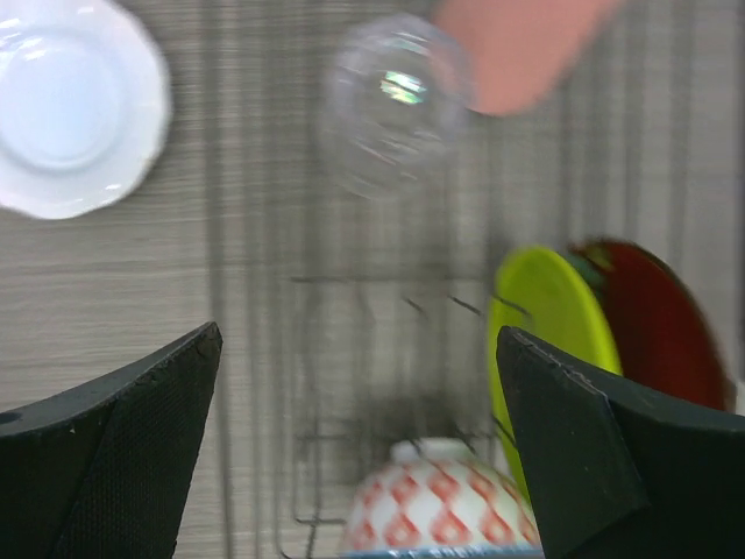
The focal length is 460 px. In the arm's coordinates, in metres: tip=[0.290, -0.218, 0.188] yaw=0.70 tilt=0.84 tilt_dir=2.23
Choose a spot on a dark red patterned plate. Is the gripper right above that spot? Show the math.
Dark red patterned plate: at (654, 338)
Where the gripper would land: (354, 299)
Gap right in the image ≈ 0.136 m
Gap up in the image ≈ -0.009 m
Image right, in the arm's axes = (cos(yaw), sin(yaw)) = (cos(0.70), sin(0.70)) = (0.765, 0.644)
Image up, in the arm's axes = (-sin(yaw), cos(yaw)) = (-0.644, 0.765)
Move = gap right × image right + gap up × image up = 0.136 × (0.765, 0.644) + (-0.009) × (-0.644, 0.765) = (0.110, 0.081) m
Target = tip + move = (0.290, -0.218) + (0.110, 0.081) = (0.400, -0.137) m
Distance to move = √(0.110² + 0.081²) = 0.137 m
Lined up (within 0.02 m)? 0.137 ≥ 0.02, so no
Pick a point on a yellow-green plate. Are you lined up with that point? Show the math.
Yellow-green plate: at (554, 296)
Where the gripper would land: (354, 299)
Gap right in the image ≈ 0.100 m
Gap up in the image ≈ 0.009 m
Image right, in the arm's axes = (cos(yaw), sin(yaw)) = (cos(0.70), sin(0.70)) = (0.765, 0.644)
Image up, in the arm's axes = (-sin(yaw), cos(yaw)) = (-0.644, 0.765)
Move = gap right × image right + gap up × image up = 0.100 × (0.765, 0.644) + 0.009 × (-0.644, 0.765) = (0.071, 0.071) m
Target = tip + move = (0.290, -0.218) + (0.071, 0.071) = (0.361, -0.147) m
Distance to move = √(0.071² + 0.071²) = 0.100 m
Lined up (within 0.02 m)? 0.100 ≥ 0.02, so no
